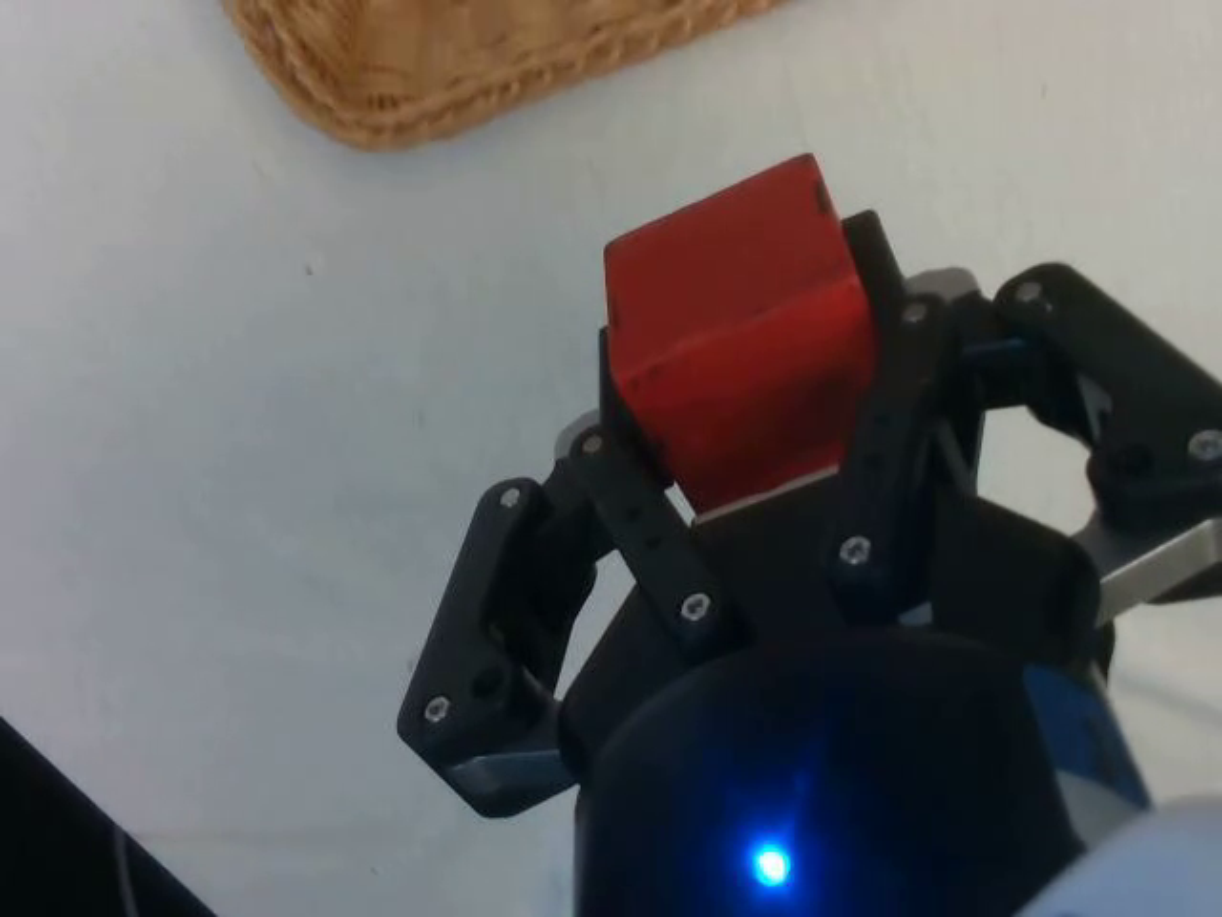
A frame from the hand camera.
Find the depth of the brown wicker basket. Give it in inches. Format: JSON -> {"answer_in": 15.1}
